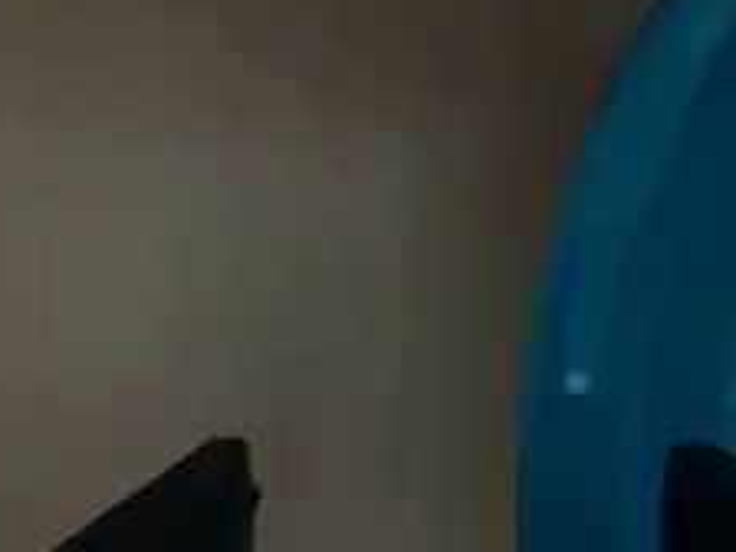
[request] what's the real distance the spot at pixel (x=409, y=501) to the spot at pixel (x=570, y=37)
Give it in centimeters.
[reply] about 7.4 cm
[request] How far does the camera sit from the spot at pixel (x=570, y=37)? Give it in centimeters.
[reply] about 16.3 cm
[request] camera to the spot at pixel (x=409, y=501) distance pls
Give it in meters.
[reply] about 0.159 m
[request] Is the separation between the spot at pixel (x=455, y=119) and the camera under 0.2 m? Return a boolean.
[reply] true
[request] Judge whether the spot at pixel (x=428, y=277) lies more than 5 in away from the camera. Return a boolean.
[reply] true
